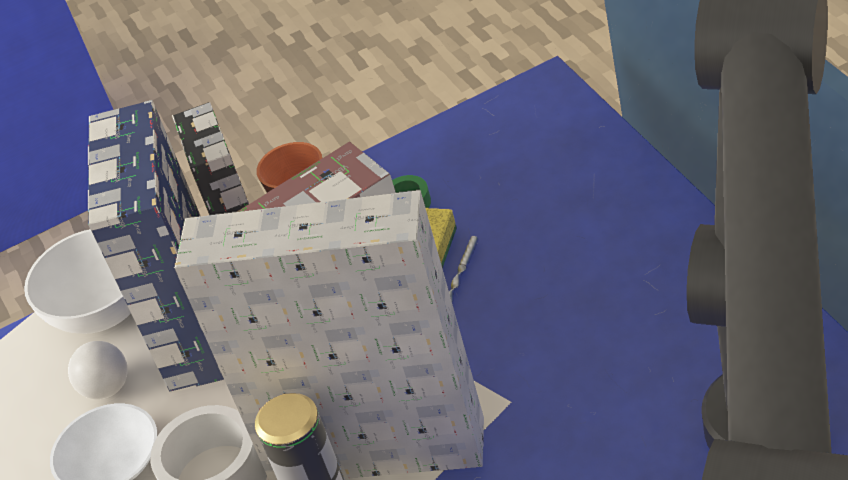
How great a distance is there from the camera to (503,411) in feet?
4.767

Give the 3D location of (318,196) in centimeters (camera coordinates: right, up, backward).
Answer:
(-9.1, 3.7, -138.2)

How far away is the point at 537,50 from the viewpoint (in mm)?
3246

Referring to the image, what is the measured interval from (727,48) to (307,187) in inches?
15.79

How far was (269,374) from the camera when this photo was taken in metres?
1.336

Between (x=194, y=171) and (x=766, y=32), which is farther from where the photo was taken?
(x=194, y=171)

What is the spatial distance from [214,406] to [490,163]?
42.0 cm

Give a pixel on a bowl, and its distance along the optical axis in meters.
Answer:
(75, 287), 1.672 meters

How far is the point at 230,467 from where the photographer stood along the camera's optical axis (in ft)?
4.618

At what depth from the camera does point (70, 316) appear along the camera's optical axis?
1.577 metres

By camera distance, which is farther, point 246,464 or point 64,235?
point 64,235

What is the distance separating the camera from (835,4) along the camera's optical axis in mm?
3158

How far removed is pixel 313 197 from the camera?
4.535ft

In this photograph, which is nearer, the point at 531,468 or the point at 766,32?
the point at 766,32

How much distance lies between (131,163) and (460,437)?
1.257 feet

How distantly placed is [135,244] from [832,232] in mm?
661

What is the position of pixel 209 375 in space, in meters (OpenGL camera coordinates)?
(-0.206, -0.130, -1.543)

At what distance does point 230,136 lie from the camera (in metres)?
3.250
